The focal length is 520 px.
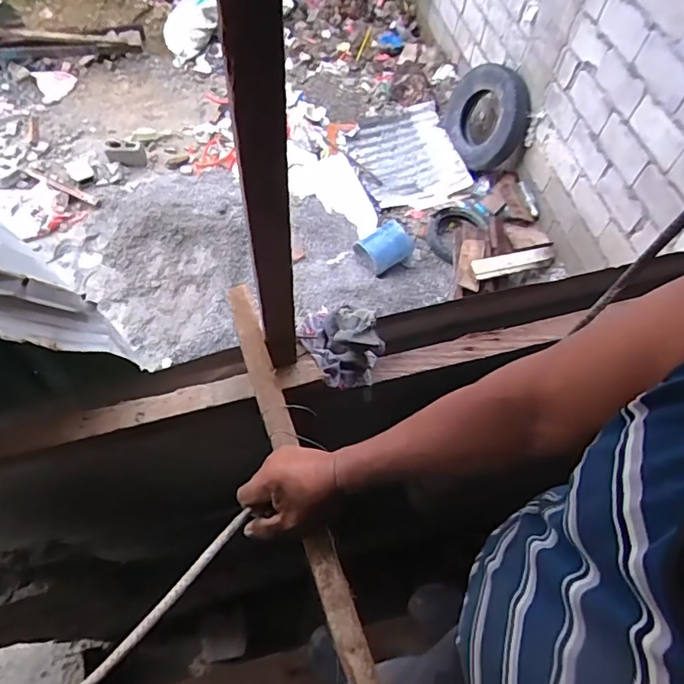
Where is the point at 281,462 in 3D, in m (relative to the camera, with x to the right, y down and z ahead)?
(-0.067, 0.134, 0.575)

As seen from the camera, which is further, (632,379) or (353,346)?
(353,346)

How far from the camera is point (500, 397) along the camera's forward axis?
446 mm

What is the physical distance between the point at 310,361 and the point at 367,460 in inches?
11.15

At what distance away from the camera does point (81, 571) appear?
103.3cm

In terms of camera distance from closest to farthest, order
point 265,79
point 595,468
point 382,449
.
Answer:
1. point 595,468
2. point 265,79
3. point 382,449

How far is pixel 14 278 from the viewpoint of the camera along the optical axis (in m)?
0.524

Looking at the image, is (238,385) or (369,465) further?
(238,385)

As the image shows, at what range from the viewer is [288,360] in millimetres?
793

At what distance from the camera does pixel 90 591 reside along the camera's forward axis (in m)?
1.204

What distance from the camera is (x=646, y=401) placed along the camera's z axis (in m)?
0.307

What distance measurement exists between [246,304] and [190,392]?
0.154 meters

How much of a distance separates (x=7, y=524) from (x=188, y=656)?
1134 millimetres

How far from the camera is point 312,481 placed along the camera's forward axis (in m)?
0.566

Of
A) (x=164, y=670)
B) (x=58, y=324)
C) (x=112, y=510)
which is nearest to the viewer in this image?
(x=58, y=324)

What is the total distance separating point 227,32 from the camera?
34.6 centimetres

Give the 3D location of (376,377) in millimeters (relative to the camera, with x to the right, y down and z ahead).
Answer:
(56, 58, 847)

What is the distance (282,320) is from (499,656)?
445mm

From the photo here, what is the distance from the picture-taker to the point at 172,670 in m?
1.964

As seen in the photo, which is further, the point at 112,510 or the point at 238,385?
the point at 112,510

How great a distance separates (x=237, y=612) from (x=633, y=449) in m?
2.016

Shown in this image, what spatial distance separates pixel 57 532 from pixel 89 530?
7.7cm

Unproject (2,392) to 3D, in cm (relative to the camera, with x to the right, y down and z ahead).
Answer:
(-63.7, 9.6, 97.2)
